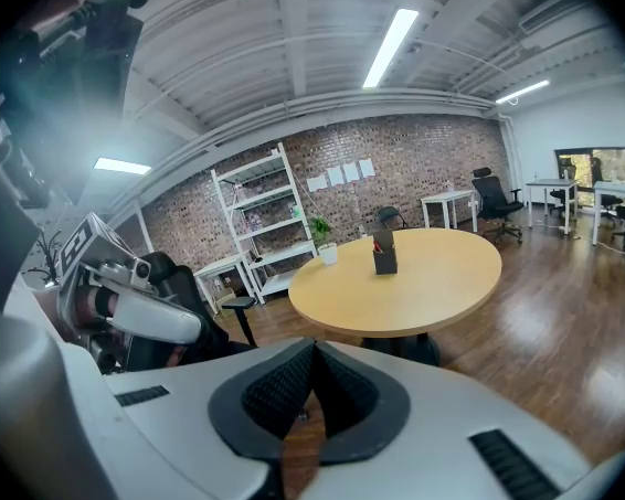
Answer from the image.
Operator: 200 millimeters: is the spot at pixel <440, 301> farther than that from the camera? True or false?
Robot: true
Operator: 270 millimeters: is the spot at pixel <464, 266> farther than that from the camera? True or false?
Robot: true
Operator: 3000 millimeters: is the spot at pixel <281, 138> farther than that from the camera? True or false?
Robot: false
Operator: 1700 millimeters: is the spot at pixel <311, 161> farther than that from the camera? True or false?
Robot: true
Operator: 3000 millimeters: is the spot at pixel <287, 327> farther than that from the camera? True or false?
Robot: false
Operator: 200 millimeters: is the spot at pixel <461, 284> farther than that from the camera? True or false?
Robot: true
